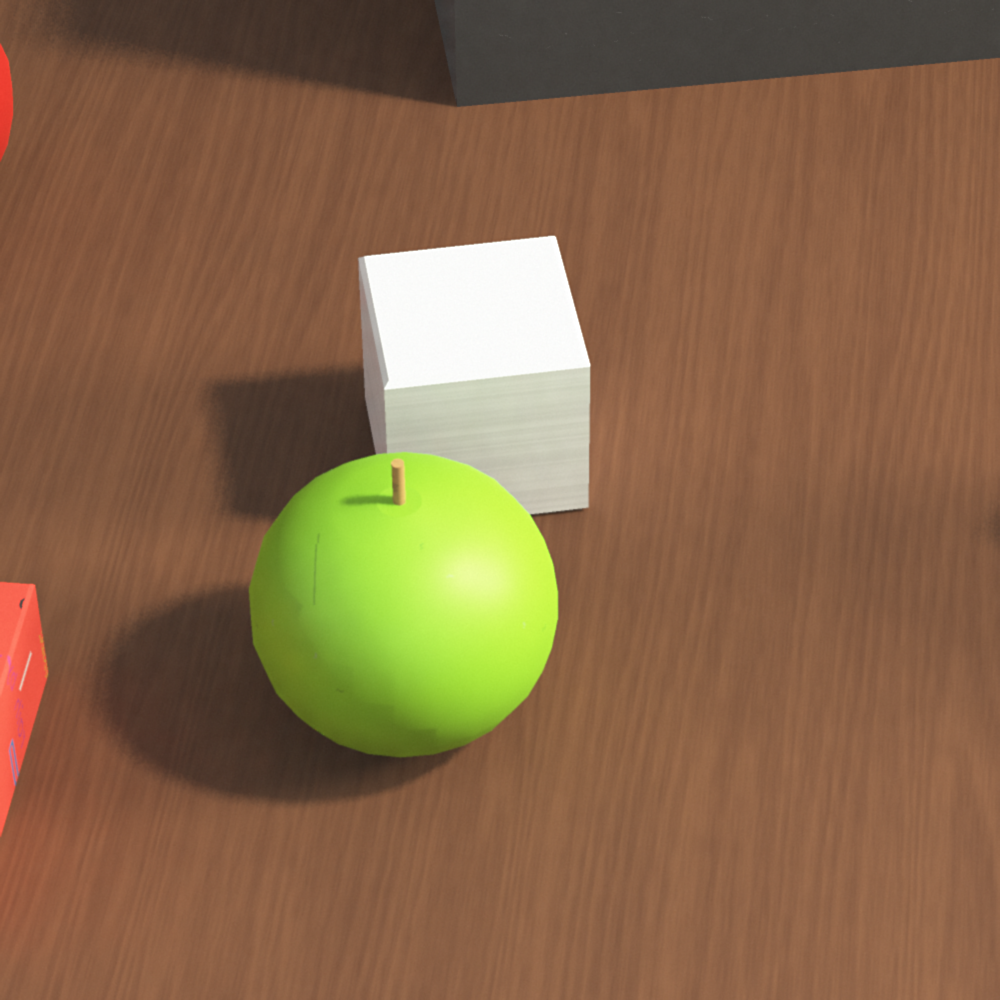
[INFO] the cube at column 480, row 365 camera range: 27 inches.
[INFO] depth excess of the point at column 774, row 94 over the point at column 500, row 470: 5 inches.
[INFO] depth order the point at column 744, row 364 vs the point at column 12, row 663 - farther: The point at column 744, row 364.
